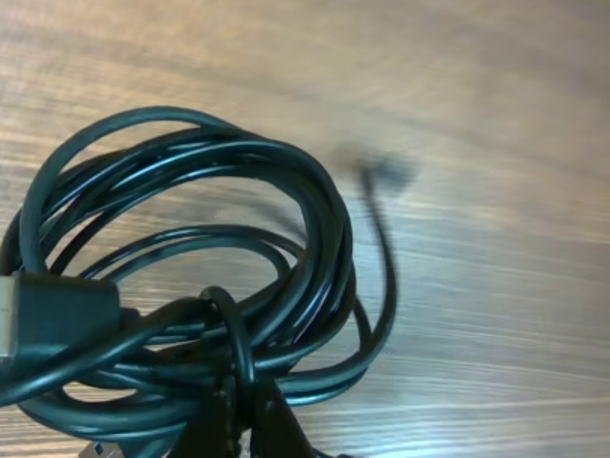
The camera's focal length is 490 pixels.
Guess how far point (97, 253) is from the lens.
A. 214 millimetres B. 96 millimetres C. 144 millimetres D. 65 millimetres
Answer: A.
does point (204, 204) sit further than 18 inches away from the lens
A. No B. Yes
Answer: A.
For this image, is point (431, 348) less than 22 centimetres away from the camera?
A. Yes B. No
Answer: B.
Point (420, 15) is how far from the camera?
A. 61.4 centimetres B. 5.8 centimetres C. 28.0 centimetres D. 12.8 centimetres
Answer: C.
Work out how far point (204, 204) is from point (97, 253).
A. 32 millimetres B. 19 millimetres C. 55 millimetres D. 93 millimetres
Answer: C.
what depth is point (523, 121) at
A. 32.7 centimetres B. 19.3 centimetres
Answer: A.
